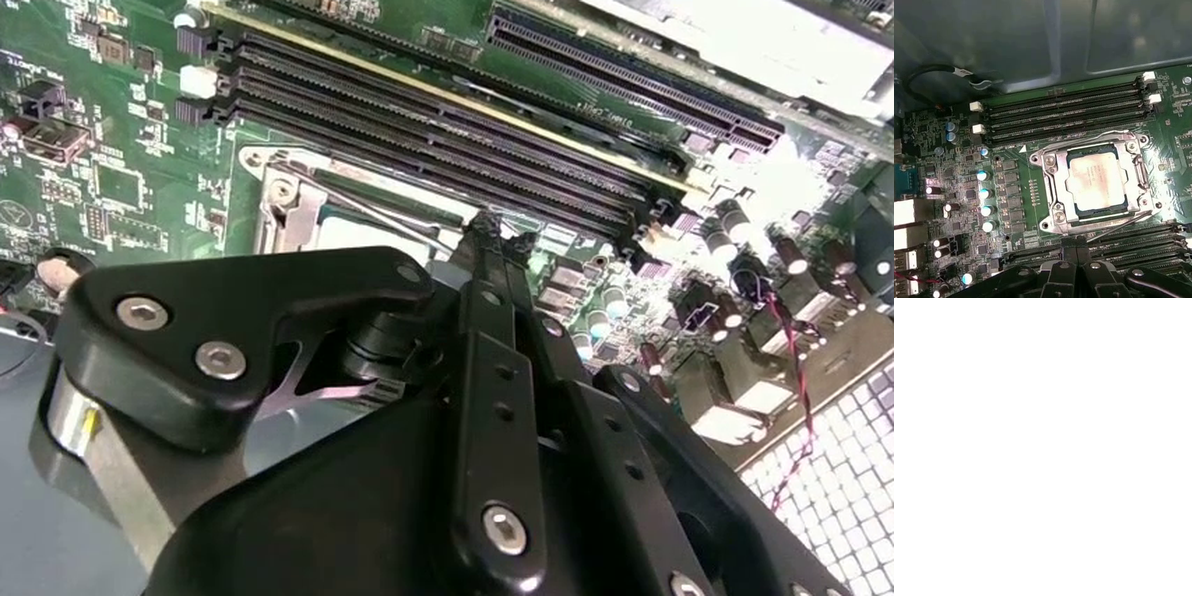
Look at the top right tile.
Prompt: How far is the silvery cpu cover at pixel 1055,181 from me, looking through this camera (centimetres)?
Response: 20.2 centimeters

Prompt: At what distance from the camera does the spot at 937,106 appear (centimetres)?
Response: 21.4 centimeters

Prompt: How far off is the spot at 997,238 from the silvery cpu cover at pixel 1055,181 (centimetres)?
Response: 6.6 centimeters

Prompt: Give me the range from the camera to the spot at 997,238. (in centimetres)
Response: 20.2 centimeters

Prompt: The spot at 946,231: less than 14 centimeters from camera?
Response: no

